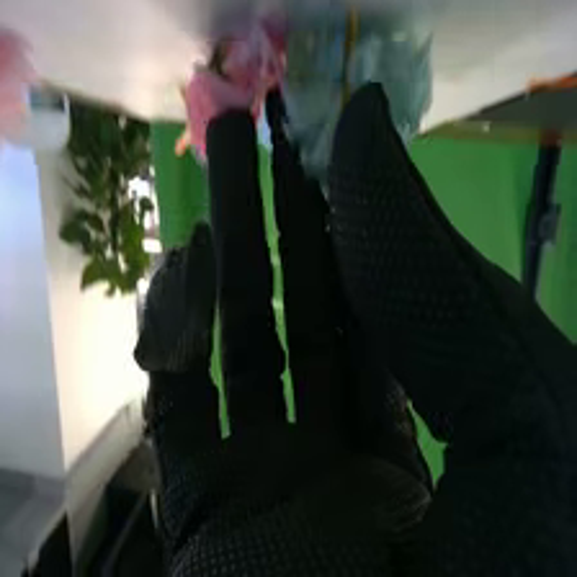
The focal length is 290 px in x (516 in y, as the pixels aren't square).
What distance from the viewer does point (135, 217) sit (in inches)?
122.19

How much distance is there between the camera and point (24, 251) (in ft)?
8.631

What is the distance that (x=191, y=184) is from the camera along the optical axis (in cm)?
137.9

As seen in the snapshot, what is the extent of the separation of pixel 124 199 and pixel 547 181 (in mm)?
3435

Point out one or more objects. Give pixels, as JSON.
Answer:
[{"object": "pale blue flower", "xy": [392, 70]}, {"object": "pink flower", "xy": [222, 96]}]

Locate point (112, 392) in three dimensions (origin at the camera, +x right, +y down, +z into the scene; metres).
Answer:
(-2.191, 0.732, 3.535)

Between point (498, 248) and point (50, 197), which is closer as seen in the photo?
point (498, 248)

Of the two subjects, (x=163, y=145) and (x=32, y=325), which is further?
(x=32, y=325)

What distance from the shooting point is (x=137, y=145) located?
2.958 metres

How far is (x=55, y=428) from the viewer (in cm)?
284.4

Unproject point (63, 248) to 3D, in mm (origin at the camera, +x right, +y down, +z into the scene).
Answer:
(-2211, -207, 2794)

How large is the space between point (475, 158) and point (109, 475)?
13.384ft

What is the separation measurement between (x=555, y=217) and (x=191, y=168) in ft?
4.292

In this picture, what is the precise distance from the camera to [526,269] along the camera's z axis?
0.398 metres

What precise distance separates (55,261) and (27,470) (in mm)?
1249

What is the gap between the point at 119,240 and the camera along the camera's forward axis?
309.7 centimetres

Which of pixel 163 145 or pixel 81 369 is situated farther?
pixel 81 369

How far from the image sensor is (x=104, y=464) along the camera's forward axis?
3418mm
